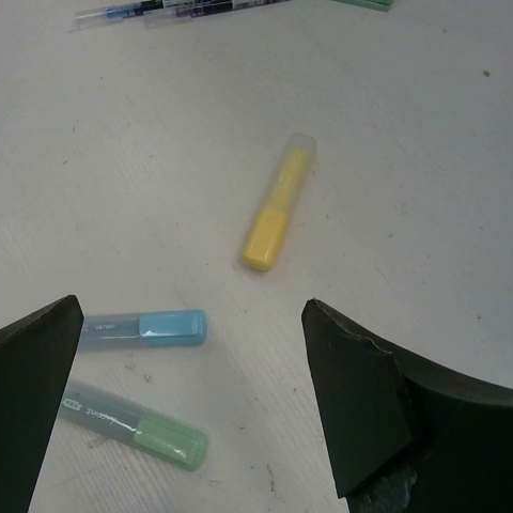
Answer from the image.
need width of the yellow highlighter near column 276, row 203
Answer: 0.023 metres
From this vantage point, how far off is the blue highlighter near column 142, row 329?
Answer: 0.279 metres
How far off is the blue highlighter near column 142, row 329 from the yellow highlighter near column 276, row 203?
Answer: 0.132 metres
Please tell me the depth of the yellow highlighter near column 276, row 203 as seen from the camera.
Answer: 0.308 metres
How far is the green highlighter near column 139, row 428 from me, looking through this camera?
Answer: 0.263 metres
